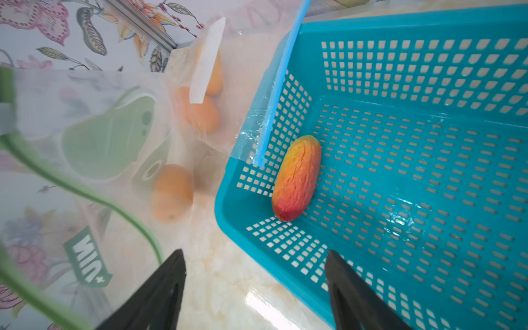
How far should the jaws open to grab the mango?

5.3 centimetres

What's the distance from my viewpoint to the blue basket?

17.1 centimetres

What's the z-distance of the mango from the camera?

24.6 centimetres

